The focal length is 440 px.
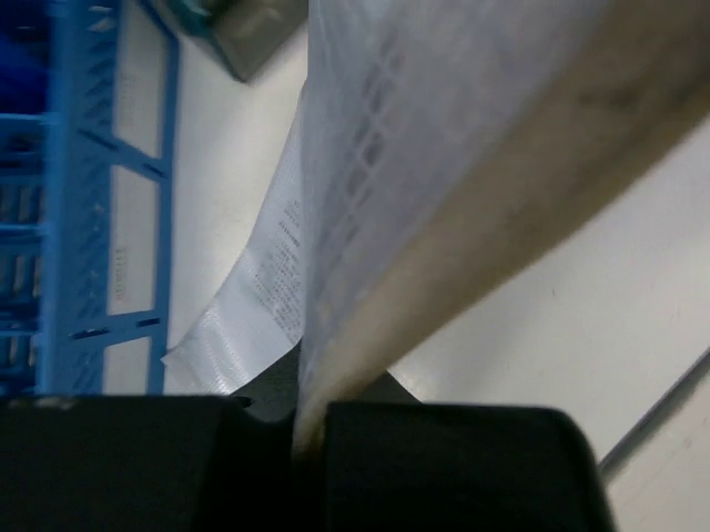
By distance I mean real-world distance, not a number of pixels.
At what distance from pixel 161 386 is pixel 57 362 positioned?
121 mm

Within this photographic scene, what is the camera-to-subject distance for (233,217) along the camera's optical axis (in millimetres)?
324

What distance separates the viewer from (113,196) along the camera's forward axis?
0.791 feet

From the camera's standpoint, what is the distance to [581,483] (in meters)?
0.03

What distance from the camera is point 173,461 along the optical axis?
0.03 meters

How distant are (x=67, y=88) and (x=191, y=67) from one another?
0.465 ft

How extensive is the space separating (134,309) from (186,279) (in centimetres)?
5.6

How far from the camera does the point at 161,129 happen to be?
0.989 ft

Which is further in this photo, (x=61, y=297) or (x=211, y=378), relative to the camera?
(x=211, y=378)

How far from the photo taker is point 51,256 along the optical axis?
7.78 inches

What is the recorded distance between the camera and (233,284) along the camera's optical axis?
322 mm

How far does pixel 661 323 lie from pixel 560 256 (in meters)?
0.09

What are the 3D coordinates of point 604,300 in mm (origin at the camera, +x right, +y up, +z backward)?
(184, -24, -316)

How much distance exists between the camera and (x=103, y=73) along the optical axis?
233mm

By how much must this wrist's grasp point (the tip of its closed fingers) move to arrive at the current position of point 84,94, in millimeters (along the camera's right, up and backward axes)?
(-129, 105, -67)

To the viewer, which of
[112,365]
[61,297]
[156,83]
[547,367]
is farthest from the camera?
[547,367]

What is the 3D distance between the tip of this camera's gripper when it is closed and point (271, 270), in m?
0.18

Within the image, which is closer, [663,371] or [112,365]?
[112,365]

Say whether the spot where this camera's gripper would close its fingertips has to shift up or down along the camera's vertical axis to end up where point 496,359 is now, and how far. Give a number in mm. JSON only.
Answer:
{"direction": "down", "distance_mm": 49}

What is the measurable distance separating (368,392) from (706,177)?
361 millimetres

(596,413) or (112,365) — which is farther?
(596,413)

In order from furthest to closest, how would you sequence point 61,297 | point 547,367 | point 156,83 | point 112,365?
point 547,367 > point 156,83 > point 112,365 > point 61,297

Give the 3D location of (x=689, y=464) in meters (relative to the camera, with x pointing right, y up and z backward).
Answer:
(0.239, -0.140, -0.305)

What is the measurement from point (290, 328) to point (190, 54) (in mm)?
221

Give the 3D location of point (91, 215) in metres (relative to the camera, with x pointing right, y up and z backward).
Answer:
(-0.134, 0.027, -0.220)

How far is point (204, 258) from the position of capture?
0.32 m

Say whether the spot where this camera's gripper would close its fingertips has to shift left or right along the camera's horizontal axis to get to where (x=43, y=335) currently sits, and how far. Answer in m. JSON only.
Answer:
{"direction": "left", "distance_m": 0.137}
